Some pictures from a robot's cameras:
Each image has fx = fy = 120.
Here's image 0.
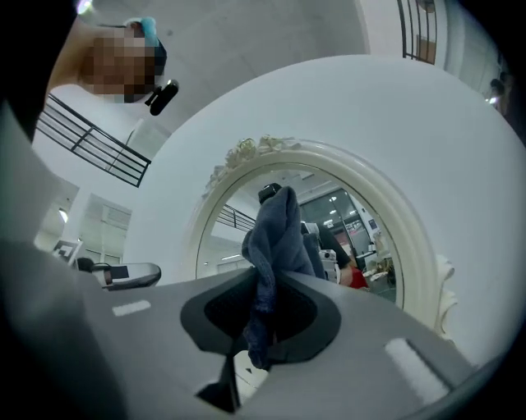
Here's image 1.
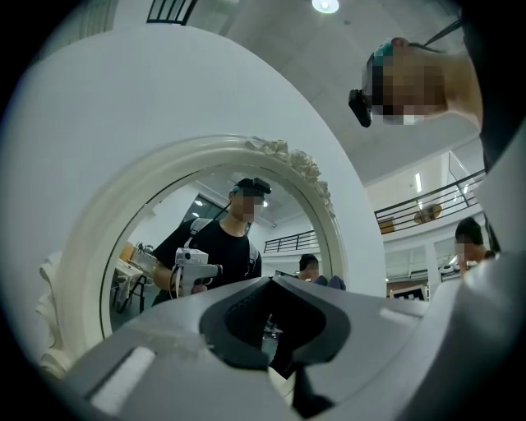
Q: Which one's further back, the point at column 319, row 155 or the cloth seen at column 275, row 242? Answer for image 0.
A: It would be the point at column 319, row 155.
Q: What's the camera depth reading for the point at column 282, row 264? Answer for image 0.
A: 4.1 inches.
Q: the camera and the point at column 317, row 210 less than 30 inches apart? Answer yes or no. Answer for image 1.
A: yes
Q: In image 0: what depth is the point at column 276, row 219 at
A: I'd estimate 4.2 inches.
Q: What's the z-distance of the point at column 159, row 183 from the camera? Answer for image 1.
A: About 5.1 inches.
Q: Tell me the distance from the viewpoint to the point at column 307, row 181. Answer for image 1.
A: It's 12.0 inches away.
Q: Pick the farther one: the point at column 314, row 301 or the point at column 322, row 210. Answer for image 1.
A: That would be the point at column 322, row 210.
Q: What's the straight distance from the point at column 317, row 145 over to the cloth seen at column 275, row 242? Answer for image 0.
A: roughly 8.6 inches
